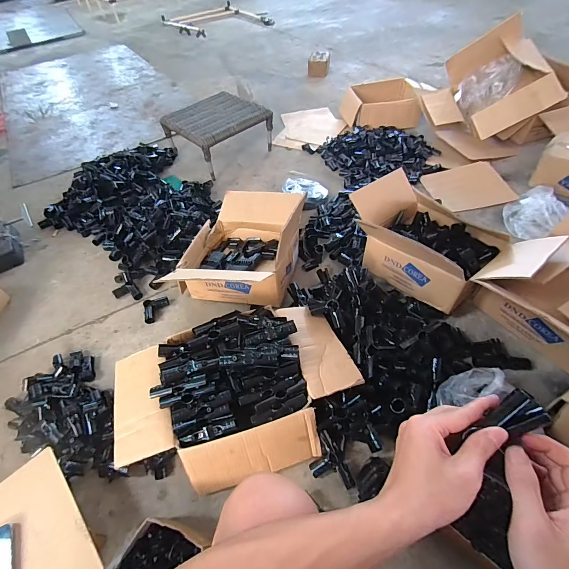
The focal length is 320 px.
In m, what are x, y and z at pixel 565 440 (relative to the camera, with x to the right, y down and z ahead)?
(0.618, 0.346, 0.732)

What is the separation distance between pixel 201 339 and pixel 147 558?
1.448 ft

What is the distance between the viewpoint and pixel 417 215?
110.5 centimetres

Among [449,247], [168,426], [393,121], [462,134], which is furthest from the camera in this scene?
[393,121]

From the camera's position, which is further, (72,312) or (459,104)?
(459,104)

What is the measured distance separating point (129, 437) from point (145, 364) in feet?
0.54

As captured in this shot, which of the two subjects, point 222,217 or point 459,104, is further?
point 459,104

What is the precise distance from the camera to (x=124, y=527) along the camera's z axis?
66.5cm

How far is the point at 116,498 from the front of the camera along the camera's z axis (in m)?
0.70

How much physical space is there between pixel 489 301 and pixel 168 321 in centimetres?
98.8

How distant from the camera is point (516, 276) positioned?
790 millimetres

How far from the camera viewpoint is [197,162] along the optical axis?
5.502 feet

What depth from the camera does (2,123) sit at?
2.06 metres

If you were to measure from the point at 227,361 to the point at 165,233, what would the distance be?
0.67 m

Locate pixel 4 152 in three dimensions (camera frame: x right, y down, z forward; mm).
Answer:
(-1790, -838, 1946)

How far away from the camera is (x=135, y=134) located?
198.9cm

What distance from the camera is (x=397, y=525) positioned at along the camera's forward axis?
0.911 feet

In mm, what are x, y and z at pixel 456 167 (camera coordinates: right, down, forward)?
(779, -532, 1522)

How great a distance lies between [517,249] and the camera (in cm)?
96.0

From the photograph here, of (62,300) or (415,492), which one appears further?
(62,300)

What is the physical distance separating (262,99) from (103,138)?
3.655 ft

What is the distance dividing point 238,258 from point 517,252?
0.83 m

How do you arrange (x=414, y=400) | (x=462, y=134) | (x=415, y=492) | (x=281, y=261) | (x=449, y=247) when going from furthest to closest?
(x=462, y=134) → (x=449, y=247) → (x=281, y=261) → (x=414, y=400) → (x=415, y=492)
